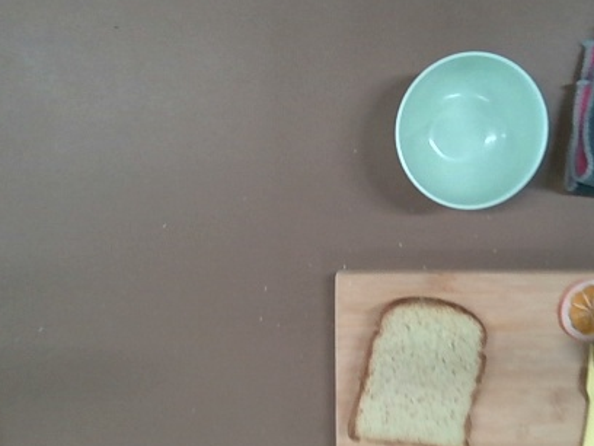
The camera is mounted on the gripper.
in the photo, does the wooden cutting board at pixel (529,411) have to go down or up to get to the orange slice? Return JSON. Answer: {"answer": "up"}
Which direction, right or left, would a robot push the orange slice to get it to the green bowl at pixel (470,126)? Return JSON. Answer: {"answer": "left"}
Based on the photo, is the green bowl at pixel (470,126) narrow enough to grip with fingers that open to 8 centimeters? Return JSON. Answer: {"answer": false}
